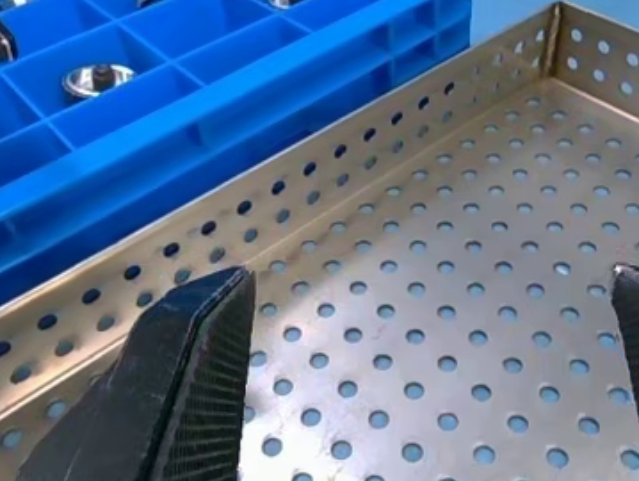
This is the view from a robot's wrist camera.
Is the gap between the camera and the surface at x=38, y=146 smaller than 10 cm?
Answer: no
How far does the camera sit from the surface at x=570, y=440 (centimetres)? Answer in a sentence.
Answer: From the lens, the surface at x=570, y=440 is about 20.9 cm away.
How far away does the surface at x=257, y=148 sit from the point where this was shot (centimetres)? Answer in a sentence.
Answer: From where the picture was taken, the surface at x=257, y=148 is about 26.7 cm away.
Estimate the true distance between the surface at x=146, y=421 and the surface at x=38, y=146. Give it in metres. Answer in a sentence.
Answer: The Euclidean distance from the surface at x=146, y=421 to the surface at x=38, y=146 measures 0.230 m.
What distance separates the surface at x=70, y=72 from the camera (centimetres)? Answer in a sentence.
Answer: The range from the camera to the surface at x=70, y=72 is 31.4 cm.
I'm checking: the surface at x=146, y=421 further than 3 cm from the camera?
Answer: yes
